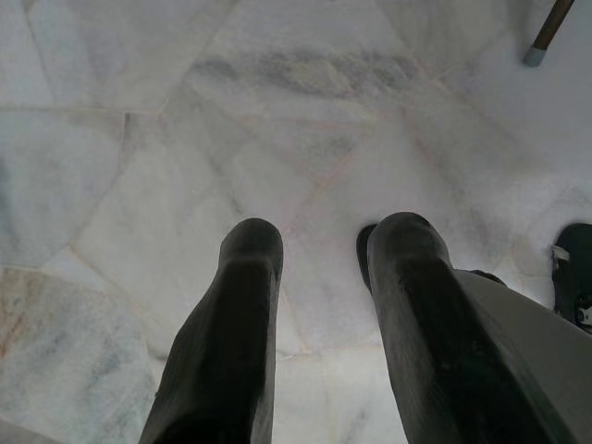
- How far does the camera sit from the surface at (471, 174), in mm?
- 562 millimetres.
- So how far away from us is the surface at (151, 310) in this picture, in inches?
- It's roughly 24.6 inches from the lens.
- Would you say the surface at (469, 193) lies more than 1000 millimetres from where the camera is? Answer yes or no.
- No.
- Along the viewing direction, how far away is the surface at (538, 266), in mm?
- It's 555 millimetres away.
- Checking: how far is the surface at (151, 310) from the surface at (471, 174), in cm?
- That's roughly 55.3 centimetres.
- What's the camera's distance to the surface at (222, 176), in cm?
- Roughly 60.4 centimetres from the viewpoint.
